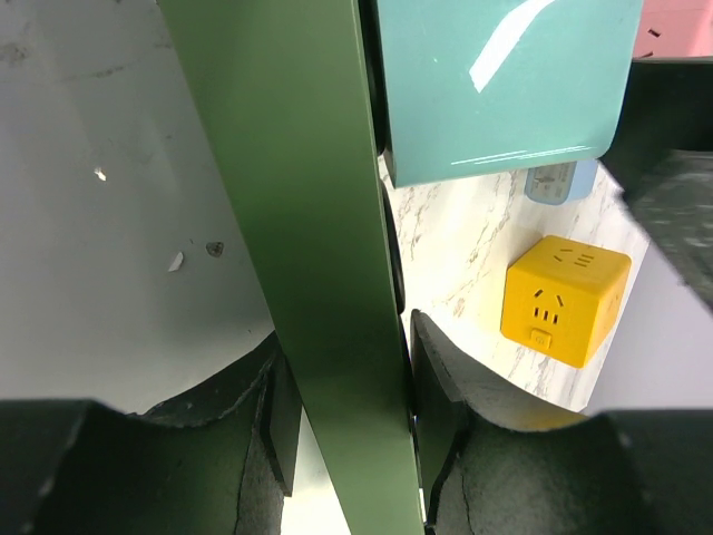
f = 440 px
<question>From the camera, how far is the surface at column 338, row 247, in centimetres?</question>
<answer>approx. 9.0 centimetres</answer>
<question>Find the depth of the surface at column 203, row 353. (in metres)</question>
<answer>approx. 0.132 metres</answer>
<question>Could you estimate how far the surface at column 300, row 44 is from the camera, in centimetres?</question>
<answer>approx. 7.0 centimetres</answer>
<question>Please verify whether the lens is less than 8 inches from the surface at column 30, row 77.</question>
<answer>yes</answer>
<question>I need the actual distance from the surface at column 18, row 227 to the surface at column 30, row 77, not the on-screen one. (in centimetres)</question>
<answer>approx. 3.0 centimetres</answer>
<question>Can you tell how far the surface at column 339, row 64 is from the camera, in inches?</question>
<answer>approx. 2.8 inches</answer>
